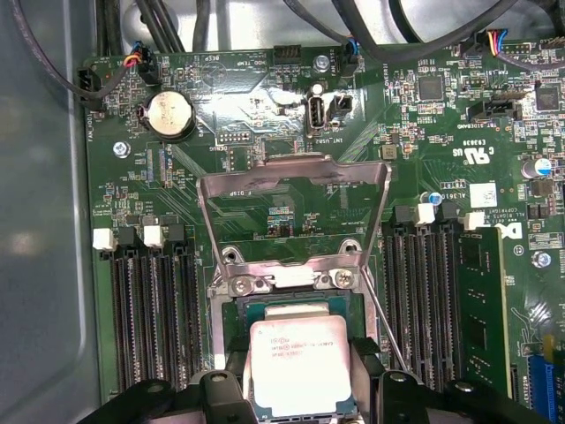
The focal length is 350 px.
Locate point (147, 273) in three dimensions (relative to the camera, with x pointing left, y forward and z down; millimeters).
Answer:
(61, 158, 26)

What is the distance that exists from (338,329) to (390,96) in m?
0.11

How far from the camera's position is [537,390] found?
164mm

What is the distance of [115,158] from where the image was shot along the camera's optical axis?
161 mm

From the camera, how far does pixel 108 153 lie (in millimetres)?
161

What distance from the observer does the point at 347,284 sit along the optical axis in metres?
0.16

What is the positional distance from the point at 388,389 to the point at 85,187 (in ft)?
0.49

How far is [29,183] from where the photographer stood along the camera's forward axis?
12.5 cm

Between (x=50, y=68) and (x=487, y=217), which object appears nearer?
(x=50, y=68)

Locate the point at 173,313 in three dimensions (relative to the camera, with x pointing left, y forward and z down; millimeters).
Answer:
(50, 159, 44)

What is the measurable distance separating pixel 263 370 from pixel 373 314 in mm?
57

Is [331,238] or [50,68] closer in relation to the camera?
[50,68]

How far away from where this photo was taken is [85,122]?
161 mm

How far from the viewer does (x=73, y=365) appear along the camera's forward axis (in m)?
0.14

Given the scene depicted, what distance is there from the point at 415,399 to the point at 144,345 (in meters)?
0.12

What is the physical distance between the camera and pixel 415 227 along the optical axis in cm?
15.7
